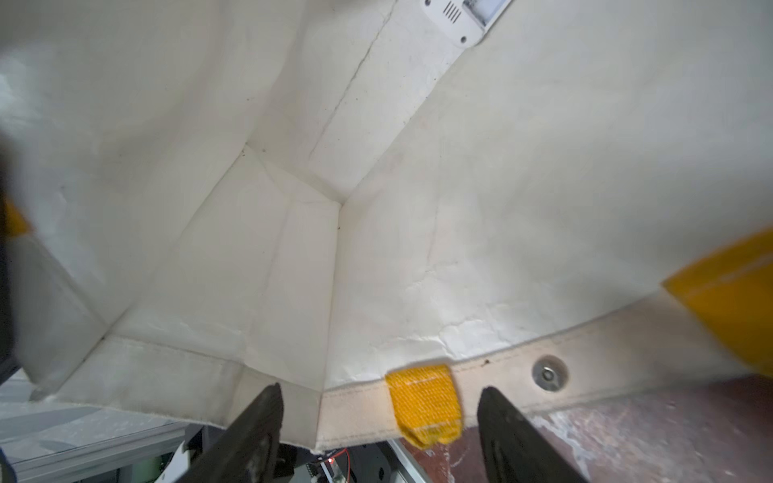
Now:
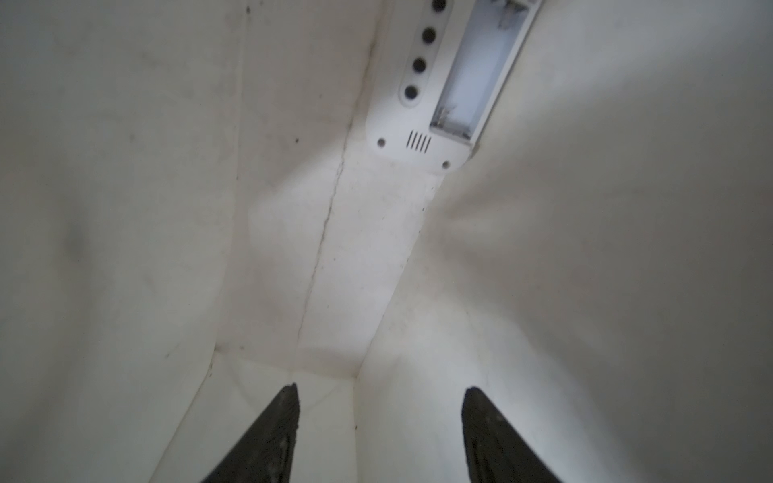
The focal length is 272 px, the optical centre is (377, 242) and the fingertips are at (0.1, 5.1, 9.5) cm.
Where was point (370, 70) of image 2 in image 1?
out of view
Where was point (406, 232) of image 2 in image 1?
[416, 94]
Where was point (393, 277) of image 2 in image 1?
[395, 130]
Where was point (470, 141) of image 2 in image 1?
[485, 28]
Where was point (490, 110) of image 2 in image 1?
[504, 9]
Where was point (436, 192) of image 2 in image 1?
[448, 67]
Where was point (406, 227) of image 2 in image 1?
[418, 90]
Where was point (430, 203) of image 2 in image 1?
[442, 75]
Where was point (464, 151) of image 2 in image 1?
[478, 33]
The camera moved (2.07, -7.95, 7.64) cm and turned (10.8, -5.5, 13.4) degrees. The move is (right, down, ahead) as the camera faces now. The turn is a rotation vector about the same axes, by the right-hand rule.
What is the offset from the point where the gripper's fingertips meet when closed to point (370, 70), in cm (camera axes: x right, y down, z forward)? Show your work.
Same point in image 1: out of view, so can't triangulate
Depth by eye ~ 14.3 cm
Right of the camera ~ -0.3 cm
Down from the camera ~ -8.5 cm
From the fingertips = (right, down, depth) - fingertips = (-0.3, -8.5, 14.3) - (0.1, 5.1, 9.5) = (-0.4, -13.6, 4.8) cm
If I closed now, would that point be between the fingertips? no
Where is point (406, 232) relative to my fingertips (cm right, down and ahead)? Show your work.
Same point in image 1: (416, 94)
Lens distortion: small, but non-square pixels can throw off triangulation
Depth by eye ~ 19.3 cm
Right of the camera = (x - centre x) * depth / focal length = (406 - 377) * 19.3 / 272 = 2.1 cm
Down from the camera = (y - centre y) * depth / focal length = (232 - 242) * 19.3 / 272 = -0.7 cm
From the fingertips = (right, down, depth) - fingertips = (2.1, -0.7, 19.3) - (0.1, 5.1, 9.5) = (2.0, -5.8, 9.8) cm
If I closed now, would that point be between the fingertips? no
